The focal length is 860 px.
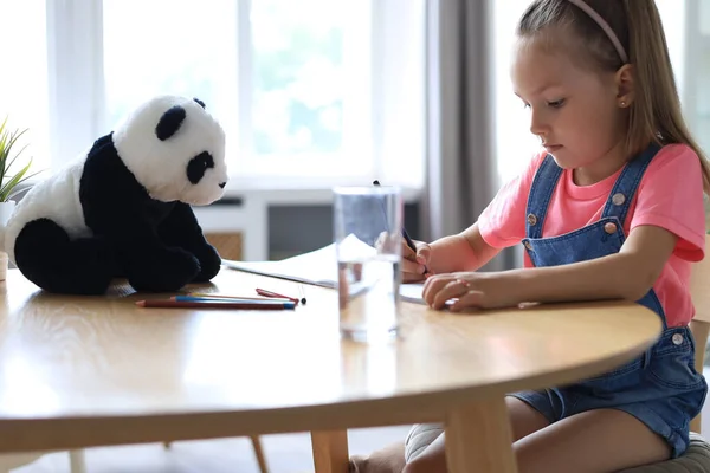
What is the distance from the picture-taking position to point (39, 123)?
9.87ft

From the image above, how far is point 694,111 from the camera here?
232 centimetres

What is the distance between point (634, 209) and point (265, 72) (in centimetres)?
241

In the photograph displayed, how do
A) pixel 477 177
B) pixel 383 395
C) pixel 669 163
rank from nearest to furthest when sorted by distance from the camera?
pixel 383 395 < pixel 669 163 < pixel 477 177

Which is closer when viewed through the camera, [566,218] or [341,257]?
[341,257]

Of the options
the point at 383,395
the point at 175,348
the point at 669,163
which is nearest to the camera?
the point at 383,395

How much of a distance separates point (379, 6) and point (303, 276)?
2.32m

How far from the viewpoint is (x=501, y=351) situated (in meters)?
0.68

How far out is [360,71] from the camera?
3.34m

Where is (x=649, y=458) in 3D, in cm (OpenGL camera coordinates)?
(33, -25, -95)

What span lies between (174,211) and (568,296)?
1.79 feet

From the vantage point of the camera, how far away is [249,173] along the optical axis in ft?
10.7

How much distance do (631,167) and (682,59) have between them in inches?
55.8

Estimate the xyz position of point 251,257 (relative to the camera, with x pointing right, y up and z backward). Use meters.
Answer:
(-0.36, -0.07, -2.99)

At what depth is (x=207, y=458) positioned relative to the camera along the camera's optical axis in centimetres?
228

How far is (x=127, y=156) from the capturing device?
1.05 m

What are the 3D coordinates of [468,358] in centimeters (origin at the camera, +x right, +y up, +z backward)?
(9, -9, -66)

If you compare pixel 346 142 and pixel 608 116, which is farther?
pixel 346 142

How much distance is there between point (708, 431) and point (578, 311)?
157cm

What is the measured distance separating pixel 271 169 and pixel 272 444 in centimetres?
124

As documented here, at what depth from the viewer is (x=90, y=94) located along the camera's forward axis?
3014 millimetres

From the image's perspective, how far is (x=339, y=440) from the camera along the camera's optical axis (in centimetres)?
114

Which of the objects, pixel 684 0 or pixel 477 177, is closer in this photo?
pixel 684 0
